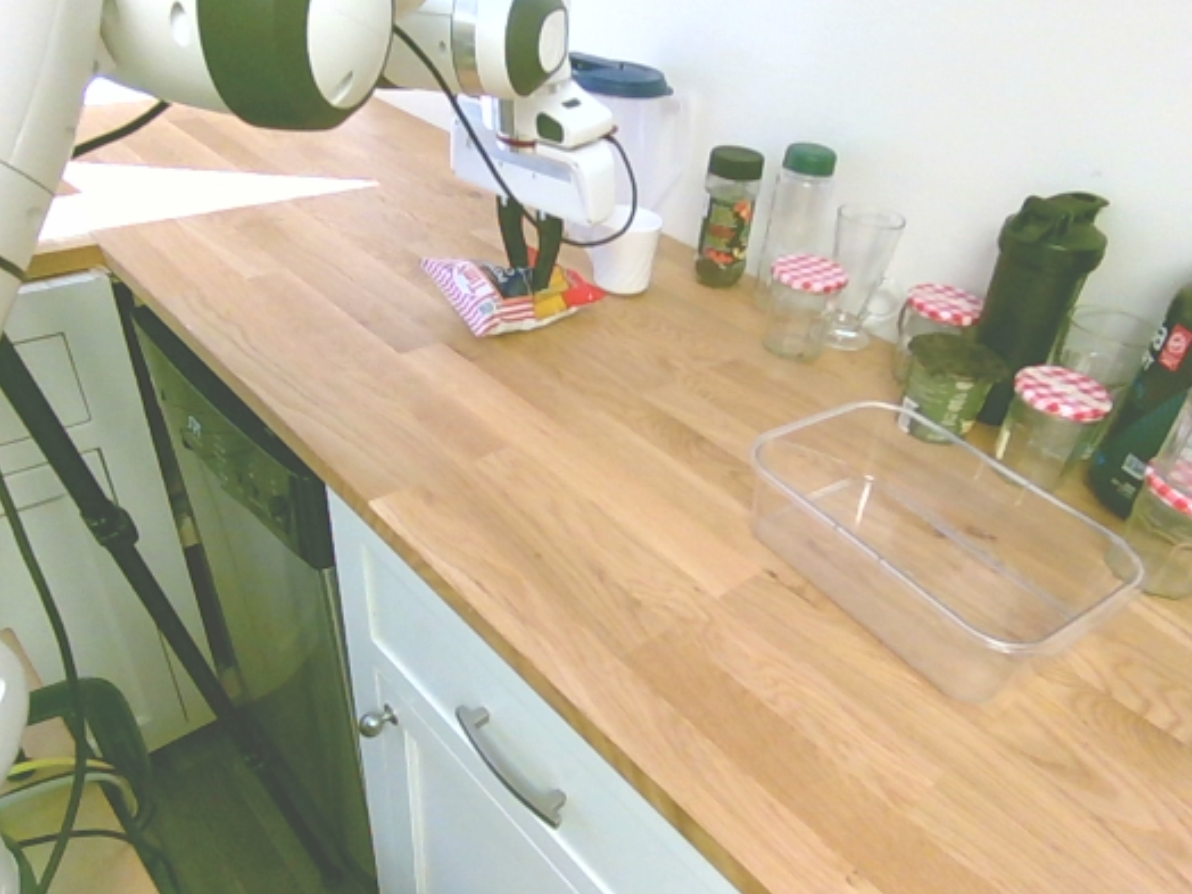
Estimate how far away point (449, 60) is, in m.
0.720
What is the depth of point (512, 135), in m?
0.855
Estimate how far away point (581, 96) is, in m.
0.843
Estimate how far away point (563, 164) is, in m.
0.854
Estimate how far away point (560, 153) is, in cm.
83.3
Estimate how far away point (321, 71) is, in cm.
37.3
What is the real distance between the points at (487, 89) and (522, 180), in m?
0.156
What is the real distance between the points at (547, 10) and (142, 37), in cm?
43.0
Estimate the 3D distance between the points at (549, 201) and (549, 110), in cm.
9.3
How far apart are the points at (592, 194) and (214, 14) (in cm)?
52.7
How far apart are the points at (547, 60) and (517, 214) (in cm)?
22.3
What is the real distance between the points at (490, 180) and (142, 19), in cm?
58.8
